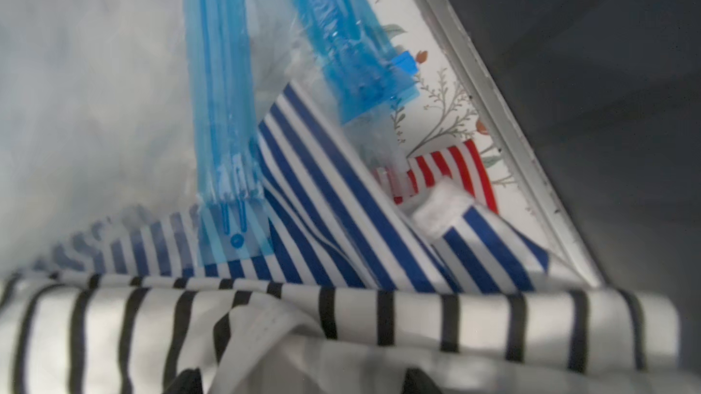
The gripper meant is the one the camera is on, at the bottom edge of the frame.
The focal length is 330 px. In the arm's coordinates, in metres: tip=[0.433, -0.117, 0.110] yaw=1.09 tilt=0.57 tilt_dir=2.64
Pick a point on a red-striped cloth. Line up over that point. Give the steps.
Red-striped cloth: at (457, 163)
Where the gripper would land: (305, 314)
Gap right in the picture ≈ 0.082 m
Gap up in the picture ≈ 0.080 m
Picture right, in the arm's axes = (cos(yaw), sin(yaw)) = (cos(1.09), sin(1.09)) = (0.462, 0.887)
Picture up, in the arm's axes = (-sin(yaw), cos(yaw)) = (-0.887, 0.462)
Move = gap right × picture right + gap up × picture up = 0.082 × (0.462, 0.887) + 0.080 × (-0.887, 0.462) = (-0.033, 0.110) m
Goal = tip + move = (0.433, -0.117) + (-0.033, 0.110) = (0.400, -0.007) m
Length of the move = √((-0.033)² + 0.110²) = 0.115 m
Lined up before moving (within 0.02 m)? 0.115 ≥ 0.02, so no
